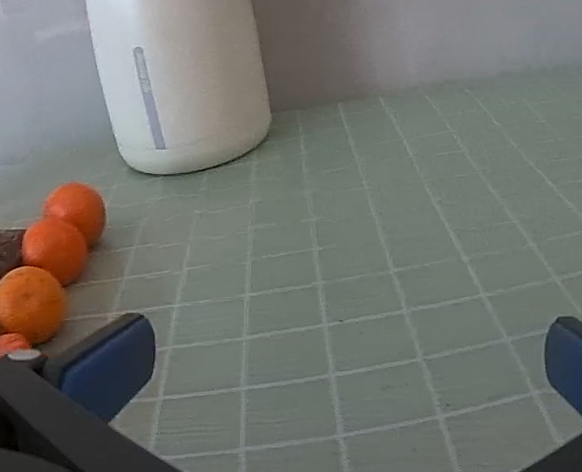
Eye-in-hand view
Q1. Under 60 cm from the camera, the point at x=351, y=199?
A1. Yes.

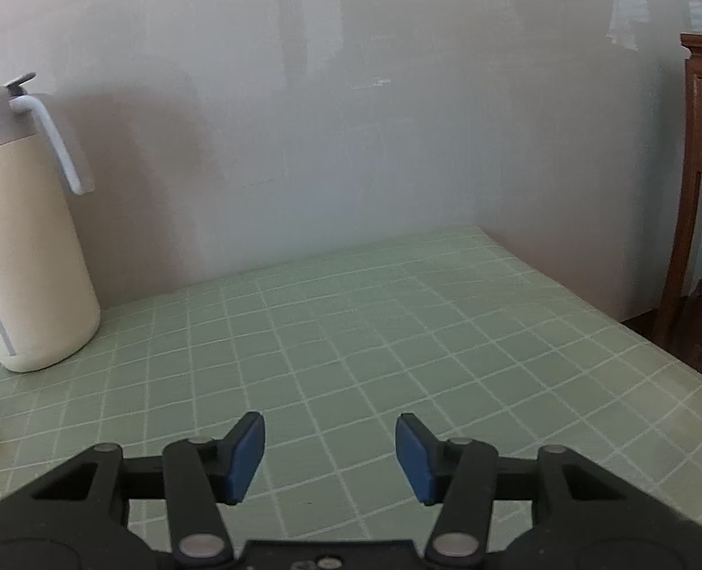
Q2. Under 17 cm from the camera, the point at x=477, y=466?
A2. Yes.

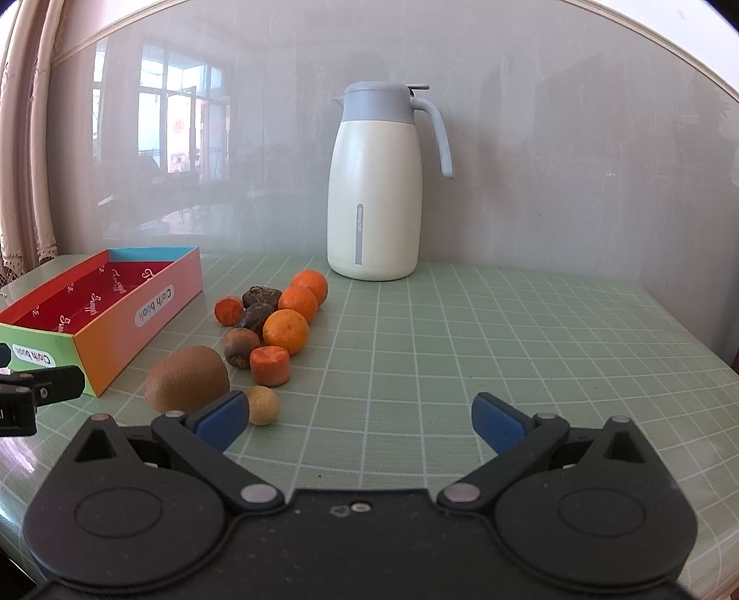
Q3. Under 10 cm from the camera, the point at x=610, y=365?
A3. No.

